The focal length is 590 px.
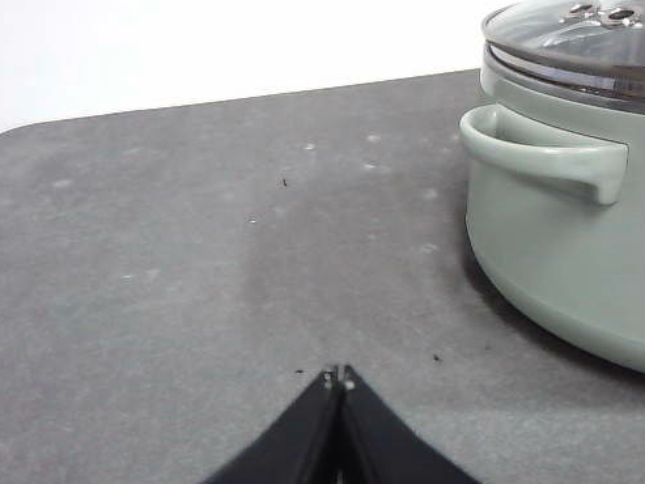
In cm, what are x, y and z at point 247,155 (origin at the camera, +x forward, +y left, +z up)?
(58.9, 7.3, 8.5)

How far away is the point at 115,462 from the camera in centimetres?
26.7

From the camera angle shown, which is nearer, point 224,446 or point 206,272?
point 224,446

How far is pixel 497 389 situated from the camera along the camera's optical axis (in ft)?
0.921

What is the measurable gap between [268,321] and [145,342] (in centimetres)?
7.1

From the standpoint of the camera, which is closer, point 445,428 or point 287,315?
point 445,428

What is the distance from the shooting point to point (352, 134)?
61.0 cm

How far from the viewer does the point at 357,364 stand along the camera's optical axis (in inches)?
12.08

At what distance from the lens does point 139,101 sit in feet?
2.509

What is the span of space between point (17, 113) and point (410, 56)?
496mm

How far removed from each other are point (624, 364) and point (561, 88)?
12.7 centimetres

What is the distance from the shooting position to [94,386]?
1.029ft

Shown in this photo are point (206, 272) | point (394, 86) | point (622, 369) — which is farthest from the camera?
point (394, 86)

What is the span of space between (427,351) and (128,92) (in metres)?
0.590

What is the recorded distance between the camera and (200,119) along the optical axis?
2.318 ft

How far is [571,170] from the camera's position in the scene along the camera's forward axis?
22.2 centimetres

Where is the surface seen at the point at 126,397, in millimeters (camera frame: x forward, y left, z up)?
(304, 100, -79)

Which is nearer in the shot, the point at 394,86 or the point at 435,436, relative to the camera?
the point at 435,436

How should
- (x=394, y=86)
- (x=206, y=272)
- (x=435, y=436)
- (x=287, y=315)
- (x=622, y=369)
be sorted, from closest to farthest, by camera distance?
(x=435, y=436) < (x=622, y=369) < (x=287, y=315) < (x=206, y=272) < (x=394, y=86)

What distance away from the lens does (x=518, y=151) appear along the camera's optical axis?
22.5 centimetres

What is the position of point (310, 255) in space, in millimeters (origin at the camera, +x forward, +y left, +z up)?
(409, 8, -10)

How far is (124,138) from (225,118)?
0.374 ft

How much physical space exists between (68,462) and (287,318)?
5.27 inches
